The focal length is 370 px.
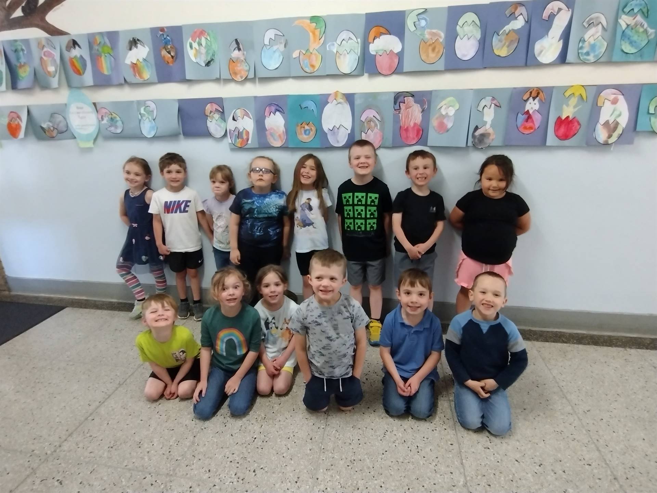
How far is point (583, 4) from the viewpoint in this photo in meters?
1.67

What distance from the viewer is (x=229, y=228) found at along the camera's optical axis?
219 cm

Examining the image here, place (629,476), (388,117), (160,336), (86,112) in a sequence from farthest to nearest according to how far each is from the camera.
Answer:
(86,112)
(388,117)
(160,336)
(629,476)

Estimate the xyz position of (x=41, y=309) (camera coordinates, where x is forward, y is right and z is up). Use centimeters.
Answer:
(262, -200, -44)

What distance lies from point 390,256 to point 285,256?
625 mm

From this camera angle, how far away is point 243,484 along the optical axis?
4.27ft

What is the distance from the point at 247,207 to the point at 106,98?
113 centimetres

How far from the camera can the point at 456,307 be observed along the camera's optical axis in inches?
85.7

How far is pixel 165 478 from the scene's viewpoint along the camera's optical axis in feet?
4.37

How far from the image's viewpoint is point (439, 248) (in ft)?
7.00

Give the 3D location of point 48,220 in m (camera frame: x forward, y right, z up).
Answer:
(2.64, -1.97, 0.18)

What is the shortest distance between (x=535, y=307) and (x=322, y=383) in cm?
136

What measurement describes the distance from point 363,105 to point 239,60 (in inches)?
28.1

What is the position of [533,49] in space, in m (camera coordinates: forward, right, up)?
(1.75, 0.96, 0.92)

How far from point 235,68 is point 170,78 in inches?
15.9

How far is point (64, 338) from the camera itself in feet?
7.42

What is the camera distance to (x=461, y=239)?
2010mm

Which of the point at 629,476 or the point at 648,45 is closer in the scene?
the point at 629,476

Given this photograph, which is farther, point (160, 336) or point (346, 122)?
point (346, 122)

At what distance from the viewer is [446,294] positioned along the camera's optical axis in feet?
7.29

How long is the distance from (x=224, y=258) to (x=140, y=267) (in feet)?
2.27

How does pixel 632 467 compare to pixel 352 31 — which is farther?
pixel 352 31

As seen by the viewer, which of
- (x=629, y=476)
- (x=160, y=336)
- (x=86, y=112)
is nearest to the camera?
(x=629, y=476)
